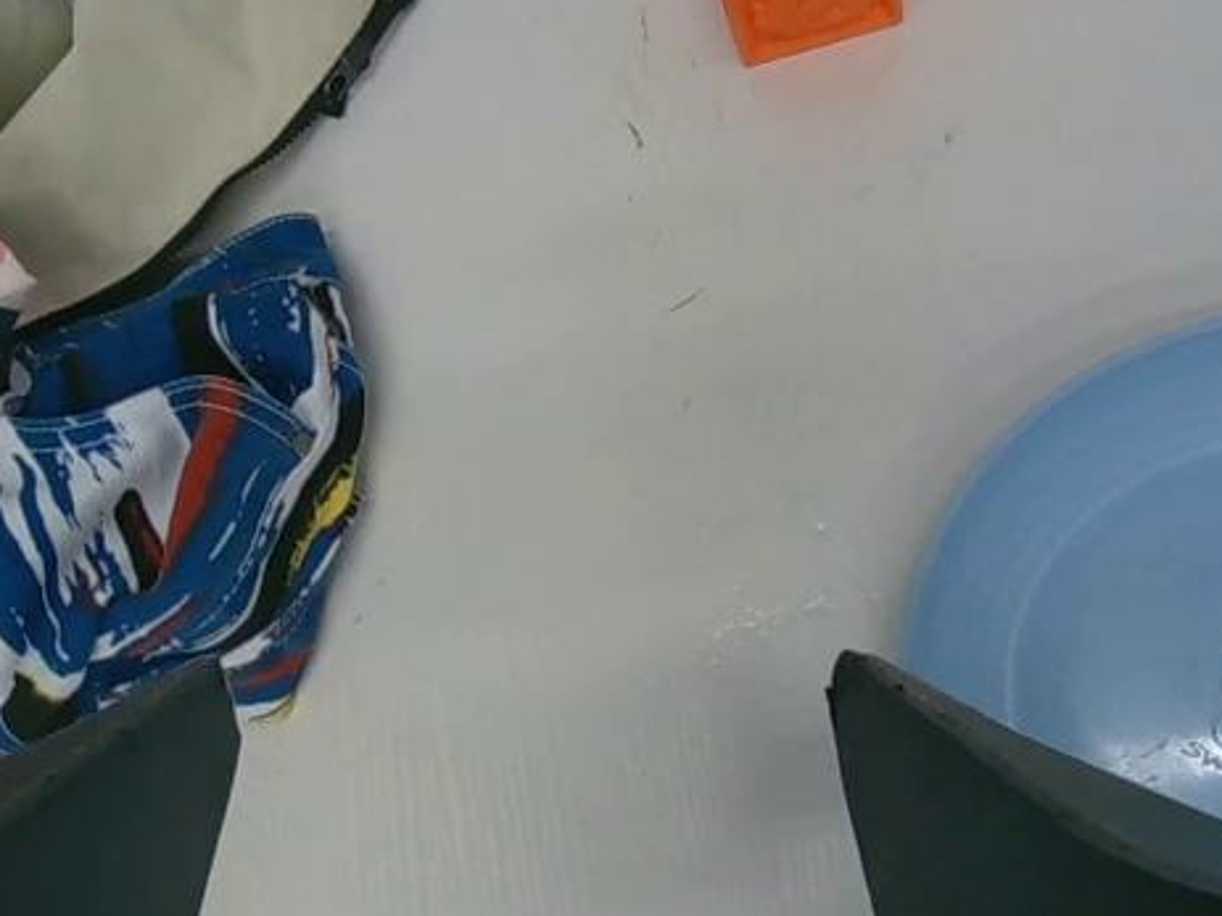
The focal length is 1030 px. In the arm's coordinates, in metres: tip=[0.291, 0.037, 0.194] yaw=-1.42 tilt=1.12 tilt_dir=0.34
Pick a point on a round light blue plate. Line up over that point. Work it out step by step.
Round light blue plate: at (1178, 574)
Going straight down, the gripper lands at: (761, 725)
Error right in the image ≈ 0.114 m
Error up in the image ≈ 0.037 m
Image right, in the arm's axes = (cos(yaw), sin(yaw)) = (cos(-1.42), sin(-1.42)) = (0.150, -0.989)
Image up, in the arm's axes = (-sin(yaw), cos(yaw)) = (0.989, 0.150)
Move = error right * image right + error up * image up = 0.114 * (0.150, -0.989) + 0.037 * (0.989, 0.150) = (0.054, -0.107) m
New position = tip + move = (0.291, 0.037) + (0.054, -0.107) = (0.345, -0.070) m
Distance to move = sqrt(0.054^2 + (-0.107)^2) = 0.120 m
Already lined up (within 0.02 m)? 0.120 >= 0.02, so no
